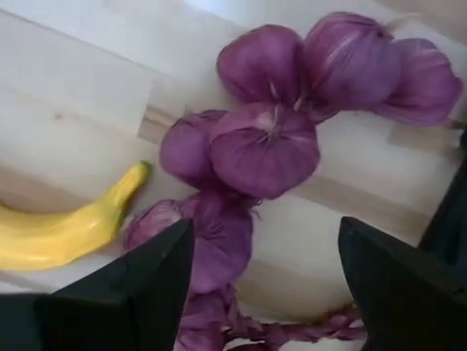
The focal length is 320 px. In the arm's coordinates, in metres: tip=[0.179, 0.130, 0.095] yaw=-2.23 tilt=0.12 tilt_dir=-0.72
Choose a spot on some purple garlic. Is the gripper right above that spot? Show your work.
Purple garlic: at (264, 146)
Spot straight below the gripper: (258, 198)
Gap right in the image ≈ 0.002 m
Gap up in the image ≈ 0.024 m
Image right, in the arm's axes = (cos(yaw), sin(yaw)) = (cos(-2.23), sin(-2.23)) = (-0.612, -0.790)
Image up, in the arm's axes = (-sin(yaw), cos(yaw)) = (0.790, -0.612)
Move = gap right * image right + gap up * image up = 0.002 * (-0.612, -0.790) + 0.024 * (0.790, -0.612) = (0.018, -0.016) m
Target = tip + move = (0.179, 0.130) + (0.018, -0.016) = (0.197, 0.114) m
Length of the move = sqrt(0.018^2 + (-0.016)^2) = 0.024 m
Lined up (within 0.02 m)? 0.024 >= 0.02, so no
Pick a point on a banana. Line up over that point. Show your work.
Banana: at (12, 229)
Spot straight below the gripper: (258, 198)
Gap right in the image ≈ -0.148 m
Gap up in the image ≈ -0.034 m
Image right, in the arm's axes = (cos(yaw), sin(yaw)) = (cos(-2.23), sin(-2.23)) = (-0.612, -0.790)
Image up, in the arm's axes = (-sin(yaw), cos(yaw)) = (0.790, -0.612)
Move = gap right * image right + gap up * image up = -0.148 * (-0.612, -0.790) + (-0.034) * (0.790, -0.612) = (0.064, 0.138) m
Target = tip + move = (0.179, 0.130) + (0.064, 0.138) = (0.243, 0.268) m
Length of the move = sqrt(0.064^2 + 0.138^2) = 0.152 m
Lined up to begin with (within 0.02 m)? 0.152 >= 0.02, so no
